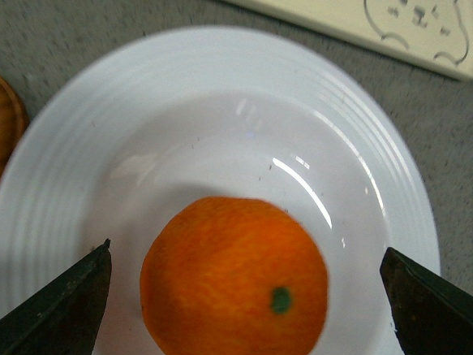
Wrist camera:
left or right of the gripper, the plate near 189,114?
left
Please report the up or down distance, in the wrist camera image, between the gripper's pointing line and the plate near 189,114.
up 1.0in
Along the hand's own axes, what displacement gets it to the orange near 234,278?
left 0.2in, down 0.0in and back 0.3in
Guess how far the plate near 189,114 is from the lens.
6.1in
